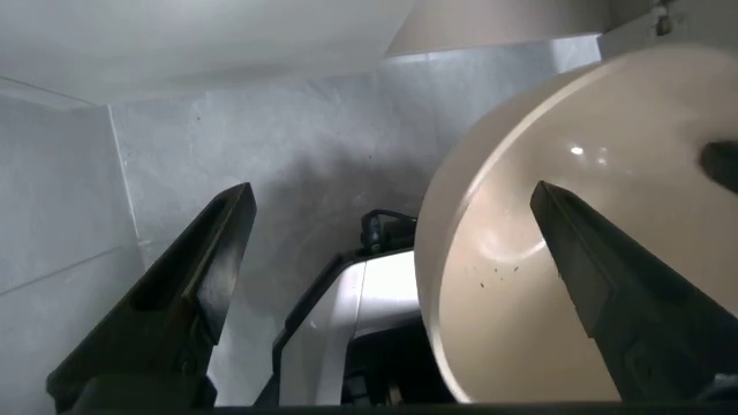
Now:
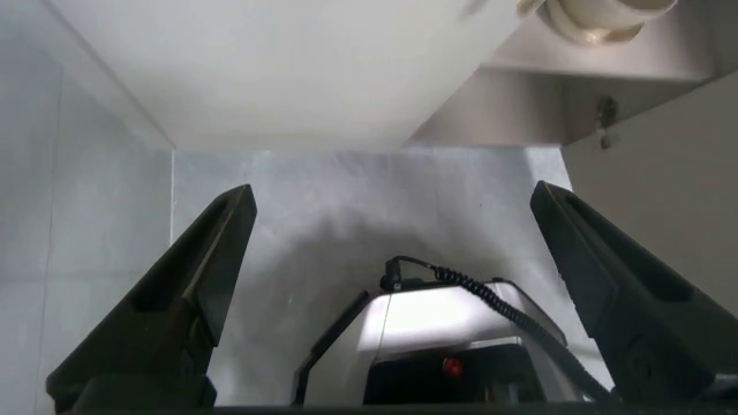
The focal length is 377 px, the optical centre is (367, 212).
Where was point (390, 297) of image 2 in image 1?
[365, 264]
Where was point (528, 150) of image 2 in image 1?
[554, 43]
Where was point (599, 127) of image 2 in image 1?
[656, 4]
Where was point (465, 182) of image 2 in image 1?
[471, 93]
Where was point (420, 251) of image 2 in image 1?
[418, 184]
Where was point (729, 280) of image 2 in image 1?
out of view
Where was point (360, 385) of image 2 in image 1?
[339, 361]
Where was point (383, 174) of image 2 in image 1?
[366, 95]
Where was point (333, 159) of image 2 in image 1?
[303, 83]
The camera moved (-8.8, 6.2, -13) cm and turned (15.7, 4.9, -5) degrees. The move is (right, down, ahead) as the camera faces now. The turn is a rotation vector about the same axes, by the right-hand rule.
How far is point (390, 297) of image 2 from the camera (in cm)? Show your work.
In image 1: (365, 264)
Lens distortion: small
Without the rotation = (365, 264) rotated by (-15.7, -4.9, 5) degrees = (321, 375)
Disparity in y = 375 - 297 = 78 px
Pixels from centre = 375 - 212 = 163 px
Depth = (focal length * move down - pixels from centre * move ahead) / disparity = (377 * 6.2 - 163 * (-13)) / 78 = (2337.4 - (-2119)) / 78 = 4456.4 / 78 = 57.1 cm
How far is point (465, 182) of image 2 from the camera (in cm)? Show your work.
In image 1: (471, 93)
Lens distortion: small
Without the rotation = (471, 93) rotated by (-15.7, -4.9, 5) degrees = (438, 209)
Disparity in x = 438 - 465 = -27 px
Pixels from centre = 438 - 367 = 71 px
Depth = (focal length * move right - pixels from centre * move ahead) / disparity = (377 * (-8.8) - 71 * (-13)) / (-27) = (-3317.6 - (-923)) / (-27) = -2394.6 / (-27) = 88.7 cm
